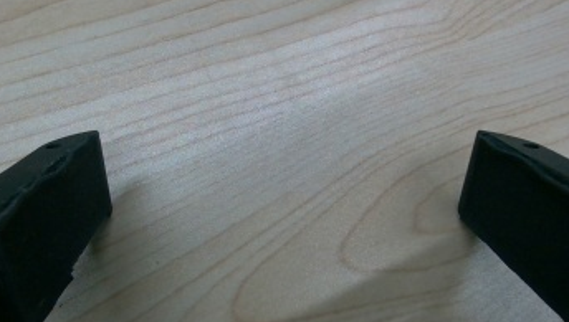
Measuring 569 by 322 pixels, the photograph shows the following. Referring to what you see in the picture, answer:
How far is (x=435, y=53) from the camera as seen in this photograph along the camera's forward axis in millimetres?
116

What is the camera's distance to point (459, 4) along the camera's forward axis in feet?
0.408

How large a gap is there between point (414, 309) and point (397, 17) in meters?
0.089

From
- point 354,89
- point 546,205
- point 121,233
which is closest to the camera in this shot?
point 546,205

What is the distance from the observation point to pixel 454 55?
117 millimetres

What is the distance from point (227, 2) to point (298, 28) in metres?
0.026

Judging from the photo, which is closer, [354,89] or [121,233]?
[121,233]

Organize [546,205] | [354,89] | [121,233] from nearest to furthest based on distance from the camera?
[546,205]
[121,233]
[354,89]

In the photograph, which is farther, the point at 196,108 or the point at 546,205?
the point at 196,108

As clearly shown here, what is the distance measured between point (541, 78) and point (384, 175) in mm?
63

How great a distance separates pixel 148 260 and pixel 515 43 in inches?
5.10

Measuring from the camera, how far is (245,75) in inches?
4.24

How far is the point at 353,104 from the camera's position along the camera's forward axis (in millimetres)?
107

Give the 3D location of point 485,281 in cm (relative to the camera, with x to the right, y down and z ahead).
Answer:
(4.9, 3.0, 9.2)

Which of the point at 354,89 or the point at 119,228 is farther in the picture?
the point at 354,89

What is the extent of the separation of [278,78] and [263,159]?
1.05 inches

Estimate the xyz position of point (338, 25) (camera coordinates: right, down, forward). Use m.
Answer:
(0.017, -0.044, 0.117)

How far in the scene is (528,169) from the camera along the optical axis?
0.227 feet

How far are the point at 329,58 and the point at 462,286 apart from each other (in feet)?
0.237

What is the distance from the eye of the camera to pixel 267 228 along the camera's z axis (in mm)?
92

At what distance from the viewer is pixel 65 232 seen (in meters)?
0.066

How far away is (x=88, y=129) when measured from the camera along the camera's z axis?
3.83 inches

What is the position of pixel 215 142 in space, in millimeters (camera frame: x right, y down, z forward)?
(-19, -5, 99)
